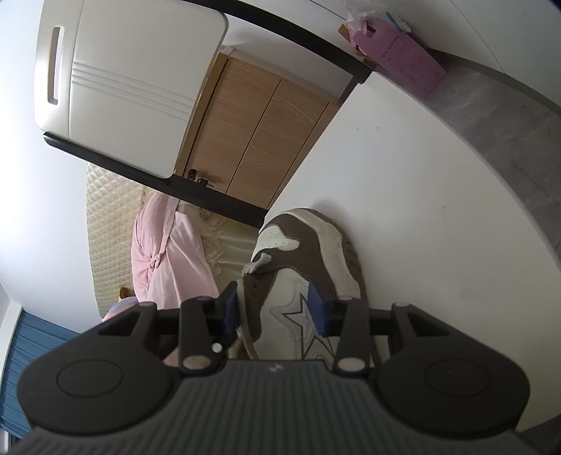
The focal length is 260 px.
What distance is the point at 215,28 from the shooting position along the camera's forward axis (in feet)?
0.816

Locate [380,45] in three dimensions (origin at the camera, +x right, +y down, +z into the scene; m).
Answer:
(0.289, -0.488, 0.540)

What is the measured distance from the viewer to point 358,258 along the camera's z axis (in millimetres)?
215

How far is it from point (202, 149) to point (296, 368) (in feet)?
2.366

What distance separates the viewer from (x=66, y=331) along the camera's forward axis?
2.242 metres

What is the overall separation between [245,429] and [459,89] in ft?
2.787

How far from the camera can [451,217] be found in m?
0.140

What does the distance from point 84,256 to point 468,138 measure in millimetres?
2096

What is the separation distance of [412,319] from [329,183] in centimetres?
23.8

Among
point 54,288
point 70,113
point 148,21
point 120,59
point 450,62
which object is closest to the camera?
point 148,21

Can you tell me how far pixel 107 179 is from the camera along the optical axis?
1.044 m

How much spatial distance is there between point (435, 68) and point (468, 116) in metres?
0.196

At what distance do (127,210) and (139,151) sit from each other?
0.913 meters

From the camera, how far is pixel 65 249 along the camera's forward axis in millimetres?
1422

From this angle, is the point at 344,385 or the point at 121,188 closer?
the point at 344,385

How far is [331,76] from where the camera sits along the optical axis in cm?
99.5

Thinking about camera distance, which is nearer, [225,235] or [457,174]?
[457,174]

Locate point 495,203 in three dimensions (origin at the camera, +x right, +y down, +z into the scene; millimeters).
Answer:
(127, -13, 110)

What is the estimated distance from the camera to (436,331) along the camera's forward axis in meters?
0.066

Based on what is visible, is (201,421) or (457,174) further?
(457,174)

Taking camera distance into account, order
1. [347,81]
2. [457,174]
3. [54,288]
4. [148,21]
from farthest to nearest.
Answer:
[54,288]
[347,81]
[148,21]
[457,174]

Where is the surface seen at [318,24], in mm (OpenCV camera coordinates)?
(182, -825, 826)

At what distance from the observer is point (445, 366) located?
49 mm
